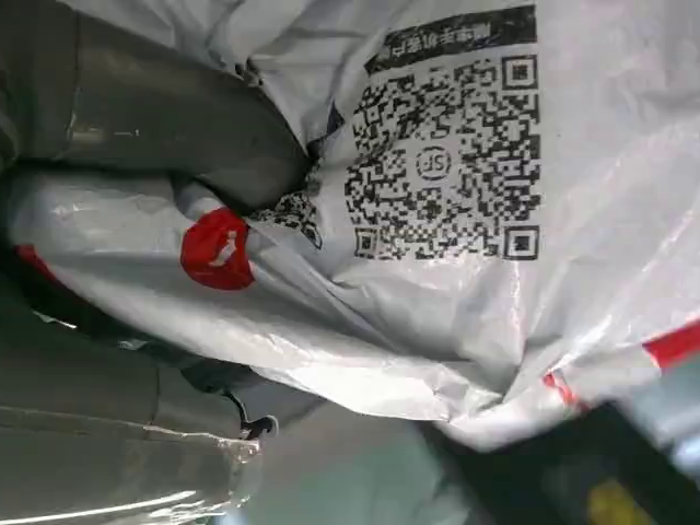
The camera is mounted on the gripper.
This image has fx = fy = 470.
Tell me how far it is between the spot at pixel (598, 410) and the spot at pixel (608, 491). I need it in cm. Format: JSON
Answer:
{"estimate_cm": 6.1}
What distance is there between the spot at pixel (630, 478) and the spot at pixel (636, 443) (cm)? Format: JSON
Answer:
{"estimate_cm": 2.7}
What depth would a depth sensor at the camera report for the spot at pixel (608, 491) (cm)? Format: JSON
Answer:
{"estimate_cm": 33.0}
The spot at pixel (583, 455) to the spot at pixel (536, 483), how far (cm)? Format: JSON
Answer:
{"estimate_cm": 4.1}
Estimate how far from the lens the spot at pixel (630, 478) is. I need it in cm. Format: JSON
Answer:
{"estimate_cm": 33.4}
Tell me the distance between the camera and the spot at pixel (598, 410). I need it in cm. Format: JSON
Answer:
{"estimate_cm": 37.1}
